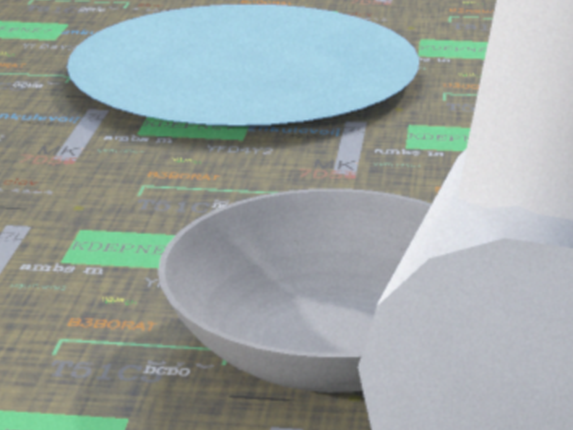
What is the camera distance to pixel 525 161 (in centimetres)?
25.2

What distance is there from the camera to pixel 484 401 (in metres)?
0.26

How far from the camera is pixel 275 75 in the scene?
964 mm

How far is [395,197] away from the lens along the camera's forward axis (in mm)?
681

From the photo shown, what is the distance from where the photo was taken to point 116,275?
0.70m

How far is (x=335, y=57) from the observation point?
39.28 inches

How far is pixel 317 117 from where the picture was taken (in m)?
0.86

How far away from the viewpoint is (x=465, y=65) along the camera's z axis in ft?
3.26

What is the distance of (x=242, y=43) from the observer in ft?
3.37
